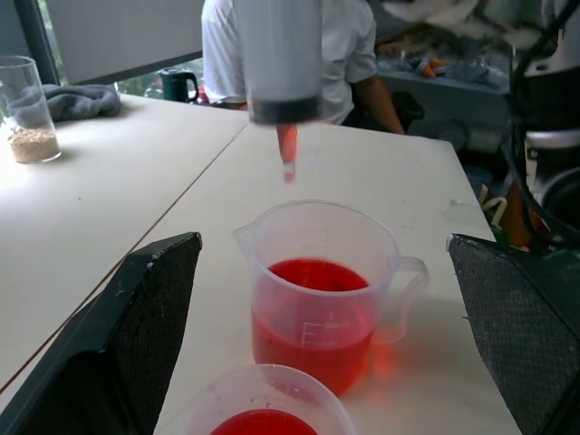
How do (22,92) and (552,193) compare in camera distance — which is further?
(22,92)

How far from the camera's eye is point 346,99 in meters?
1.028

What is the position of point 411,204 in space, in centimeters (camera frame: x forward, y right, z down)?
(46.7, 15.8, -2.0)

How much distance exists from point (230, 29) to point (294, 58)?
830 millimetres

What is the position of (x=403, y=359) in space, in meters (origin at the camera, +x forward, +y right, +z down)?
(0.271, 0.086, 0.107)

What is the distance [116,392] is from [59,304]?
275 mm

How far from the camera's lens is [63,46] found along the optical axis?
3.281ft

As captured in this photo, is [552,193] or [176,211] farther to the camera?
[176,211]

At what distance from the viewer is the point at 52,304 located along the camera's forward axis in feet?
0.920

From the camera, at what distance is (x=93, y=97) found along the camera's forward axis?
0.625m

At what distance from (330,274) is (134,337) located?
0.208 meters

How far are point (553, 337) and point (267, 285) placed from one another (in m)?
0.157

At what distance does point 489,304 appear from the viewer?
0.079m

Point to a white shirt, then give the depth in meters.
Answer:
[353, 53], 0.950 meters

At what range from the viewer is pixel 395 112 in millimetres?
1128

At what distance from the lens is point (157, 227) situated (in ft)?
1.235

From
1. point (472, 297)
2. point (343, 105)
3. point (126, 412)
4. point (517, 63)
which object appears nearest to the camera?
point (126, 412)

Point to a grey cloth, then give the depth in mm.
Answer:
(81, 99), 589 mm

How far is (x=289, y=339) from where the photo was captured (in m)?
0.215
